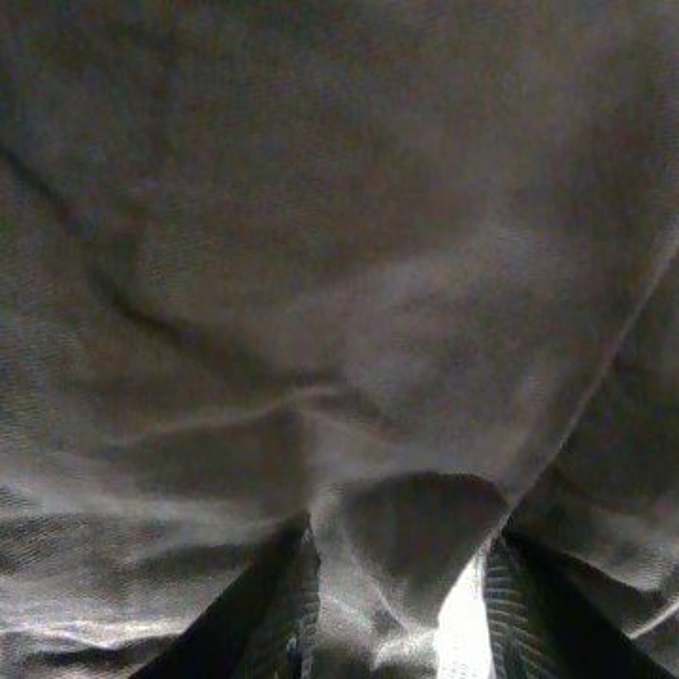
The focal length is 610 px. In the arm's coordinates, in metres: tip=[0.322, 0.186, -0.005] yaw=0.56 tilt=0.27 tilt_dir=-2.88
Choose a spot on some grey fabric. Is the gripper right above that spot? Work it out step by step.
Grey fabric: at (414, 270)
Where the gripper would land: (408, 542)
Gap right in the image ≈ 0.001 m
Gap up in the image ≈ 0.044 m
Image right, in the arm's axes = (cos(yaw), sin(yaw)) = (cos(0.56), sin(0.56)) = (0.847, 0.531)
Image up, in the arm's axes = (-sin(yaw), cos(yaw)) = (-0.531, 0.847)
Move = gap right × image right + gap up × image up = 0.001 × (0.847, 0.531) + 0.044 × (-0.531, 0.847) = (-0.023, 0.038) m
Target = tip + move = (0.322, 0.186) + (-0.023, 0.038) = (0.299, 0.224) m
Distance to move = √((-0.023)² + 0.038²) = 0.044 m
Lined up (within 0.02 m)? 0.044 ≥ 0.02, so no
